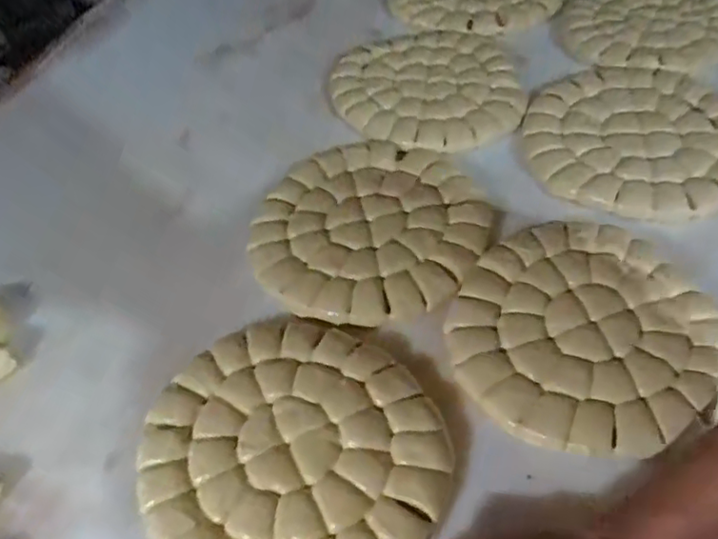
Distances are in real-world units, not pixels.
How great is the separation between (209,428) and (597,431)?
1.200 feet

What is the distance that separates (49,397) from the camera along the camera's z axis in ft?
2.240

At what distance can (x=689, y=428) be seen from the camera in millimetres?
534

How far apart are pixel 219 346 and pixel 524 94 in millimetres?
581

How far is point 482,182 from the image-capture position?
78.6cm

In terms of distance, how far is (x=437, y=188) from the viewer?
2.566 ft

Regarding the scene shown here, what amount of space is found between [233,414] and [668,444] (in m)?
0.407

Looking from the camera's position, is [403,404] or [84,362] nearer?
[403,404]

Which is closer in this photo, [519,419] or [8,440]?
[519,419]

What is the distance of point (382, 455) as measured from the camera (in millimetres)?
555

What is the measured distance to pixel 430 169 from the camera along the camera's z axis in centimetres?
82.3

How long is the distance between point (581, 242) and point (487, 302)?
140 mm

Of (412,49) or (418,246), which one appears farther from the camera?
(412,49)

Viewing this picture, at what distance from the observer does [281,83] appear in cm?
120.2

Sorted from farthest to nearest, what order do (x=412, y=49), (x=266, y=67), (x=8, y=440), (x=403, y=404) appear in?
(x=266, y=67) → (x=412, y=49) → (x=8, y=440) → (x=403, y=404)

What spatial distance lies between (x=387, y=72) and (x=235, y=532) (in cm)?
69.7

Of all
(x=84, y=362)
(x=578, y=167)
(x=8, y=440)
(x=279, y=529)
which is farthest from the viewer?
(x=578, y=167)

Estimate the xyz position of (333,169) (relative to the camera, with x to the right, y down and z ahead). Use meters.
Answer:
(-0.033, -0.131, 0.829)

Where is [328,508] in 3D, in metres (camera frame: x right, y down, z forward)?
(-0.027, 0.209, 0.530)

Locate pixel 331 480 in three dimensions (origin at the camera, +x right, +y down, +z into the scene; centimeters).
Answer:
(-2.4, 18.9, 54.6)

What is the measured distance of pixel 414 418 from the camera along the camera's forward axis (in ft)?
1.871

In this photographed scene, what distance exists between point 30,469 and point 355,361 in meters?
0.339

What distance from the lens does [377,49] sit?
3.267 feet
